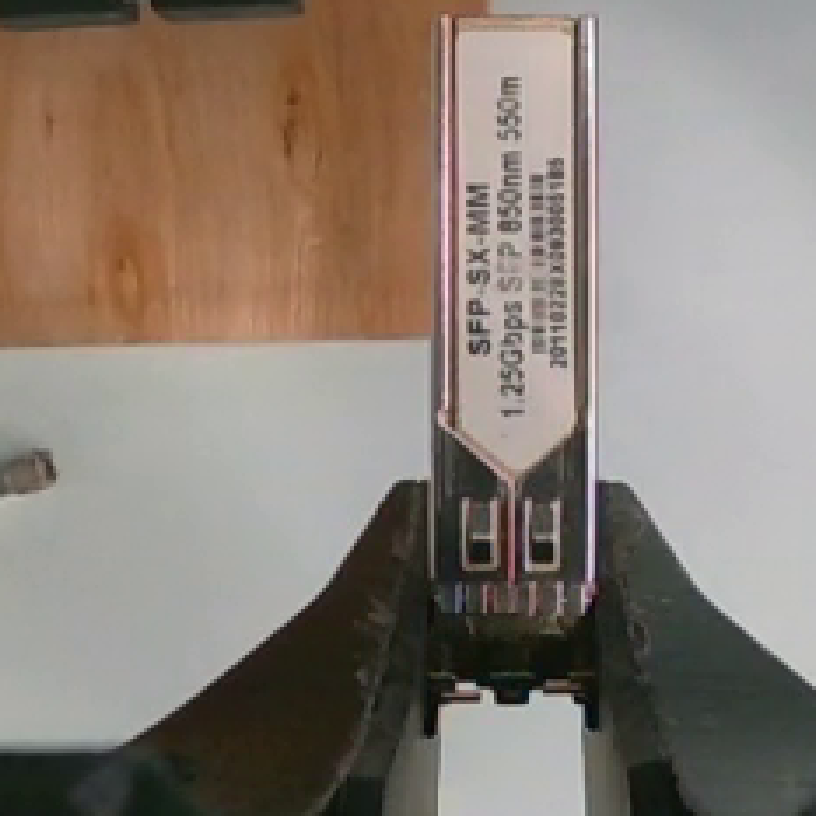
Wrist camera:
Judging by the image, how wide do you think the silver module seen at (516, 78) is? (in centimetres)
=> around 1.4 centimetres
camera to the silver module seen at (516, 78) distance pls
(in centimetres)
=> around 11.8 centimetres
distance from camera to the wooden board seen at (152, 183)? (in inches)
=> around 15.8 inches
